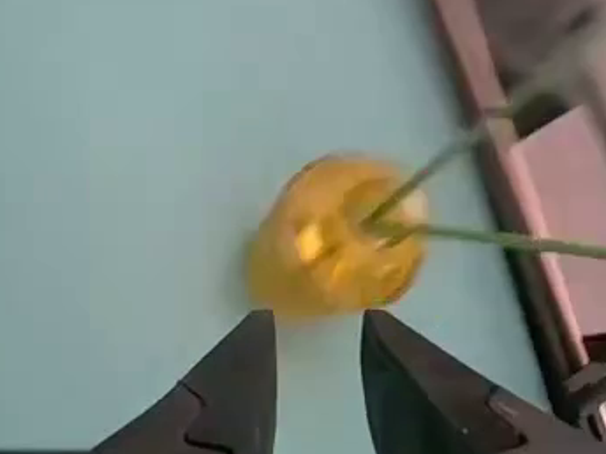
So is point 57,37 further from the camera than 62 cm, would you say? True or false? False.
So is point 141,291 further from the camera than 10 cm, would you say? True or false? True.
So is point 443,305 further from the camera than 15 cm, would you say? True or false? True.
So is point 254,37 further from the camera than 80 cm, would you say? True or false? False.
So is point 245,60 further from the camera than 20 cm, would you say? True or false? True.
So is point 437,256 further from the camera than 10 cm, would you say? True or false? True.
